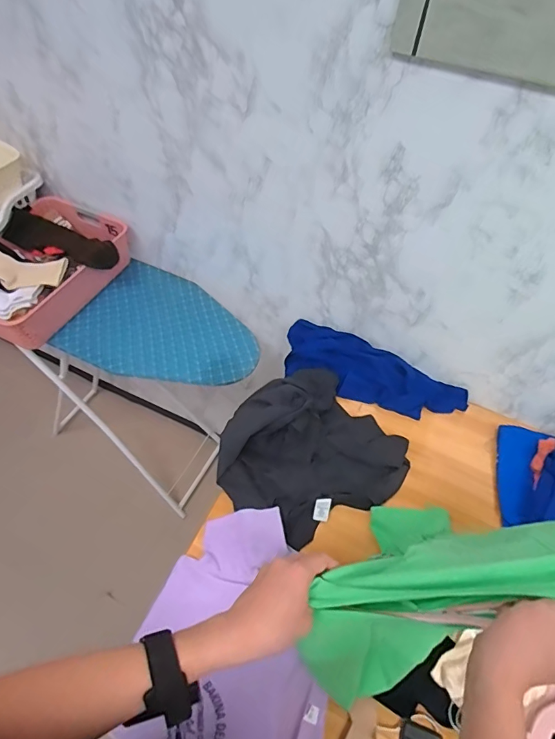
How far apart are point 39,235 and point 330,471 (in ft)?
2.673

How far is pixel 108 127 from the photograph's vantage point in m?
0.855

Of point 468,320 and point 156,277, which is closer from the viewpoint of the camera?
point 468,320

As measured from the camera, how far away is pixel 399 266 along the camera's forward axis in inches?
30.86

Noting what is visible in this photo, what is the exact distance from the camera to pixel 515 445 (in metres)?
0.854

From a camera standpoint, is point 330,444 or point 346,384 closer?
point 330,444

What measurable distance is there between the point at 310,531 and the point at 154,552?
114.0 centimetres

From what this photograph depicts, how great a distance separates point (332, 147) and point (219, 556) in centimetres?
66.7

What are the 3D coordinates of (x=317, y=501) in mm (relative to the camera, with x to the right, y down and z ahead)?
(69, 227, 766)

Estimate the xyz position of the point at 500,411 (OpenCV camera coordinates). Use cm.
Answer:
(45.6, 8.5, 91.1)

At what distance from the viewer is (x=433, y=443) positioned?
34.41 inches

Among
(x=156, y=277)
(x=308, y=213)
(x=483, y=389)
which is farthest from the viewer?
(x=156, y=277)

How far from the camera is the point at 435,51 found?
54.3cm

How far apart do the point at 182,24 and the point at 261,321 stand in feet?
1.845

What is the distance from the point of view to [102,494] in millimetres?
1718

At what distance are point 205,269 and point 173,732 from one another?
0.834 m

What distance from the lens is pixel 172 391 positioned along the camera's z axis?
5.090ft

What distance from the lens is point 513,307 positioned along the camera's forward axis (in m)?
0.749

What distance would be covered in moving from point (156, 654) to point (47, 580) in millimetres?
1641

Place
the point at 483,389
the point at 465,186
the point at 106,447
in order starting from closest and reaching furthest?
the point at 465,186 → the point at 483,389 → the point at 106,447

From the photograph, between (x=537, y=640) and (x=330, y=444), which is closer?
(x=537, y=640)

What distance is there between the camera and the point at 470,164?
61.4 centimetres

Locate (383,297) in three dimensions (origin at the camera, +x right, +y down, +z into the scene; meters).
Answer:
(0.201, -0.136, 0.844)
